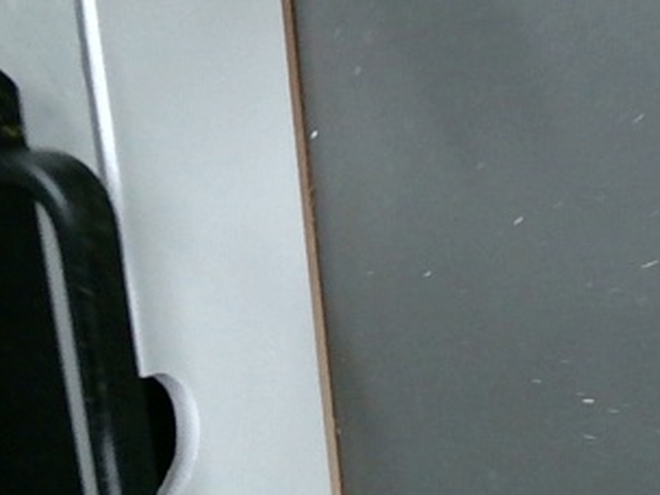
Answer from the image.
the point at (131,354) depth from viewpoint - 0.195 metres.
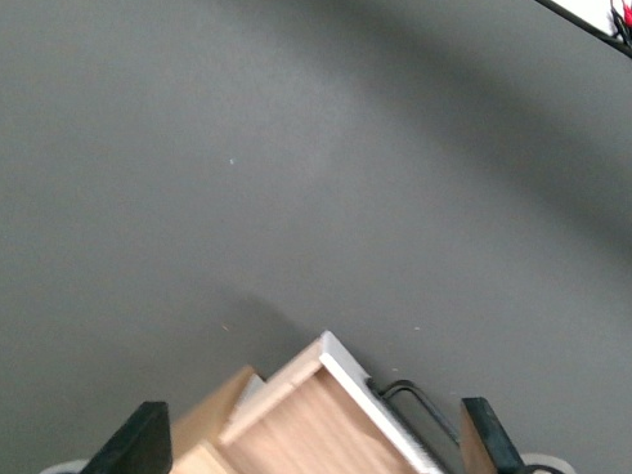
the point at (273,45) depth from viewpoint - 0.602 metres.
